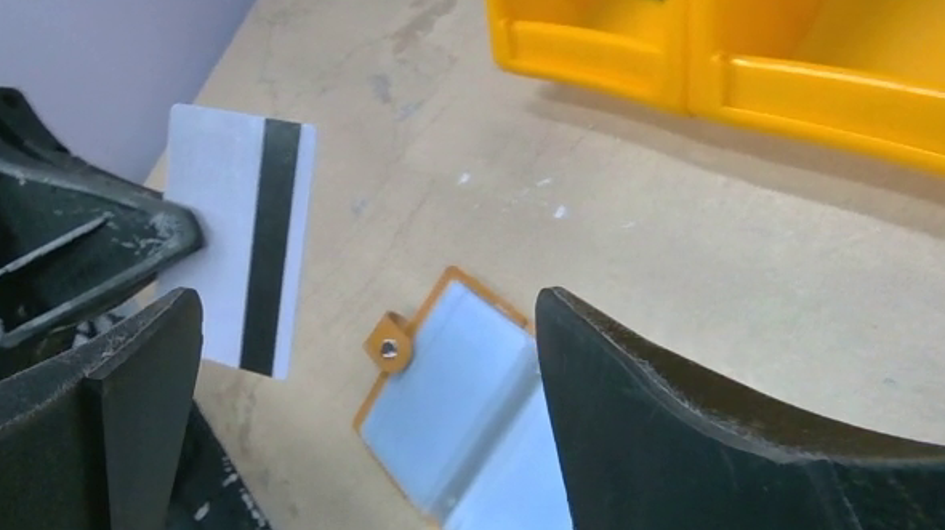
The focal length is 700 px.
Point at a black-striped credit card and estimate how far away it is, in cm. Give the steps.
Pixel: (244, 239)
Endpoints: (218, 360), (245, 114)
Apparent size = sqrt((245 - 218)^2 + (360 - 114)^2) = 247 px
True size ≈ 8.4 cm
Distance = focal length * true size / apparent size = 700 * 8.4 / 247 = 23.8 cm
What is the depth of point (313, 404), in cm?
40.5
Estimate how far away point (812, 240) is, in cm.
25.6
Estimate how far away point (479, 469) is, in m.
0.301
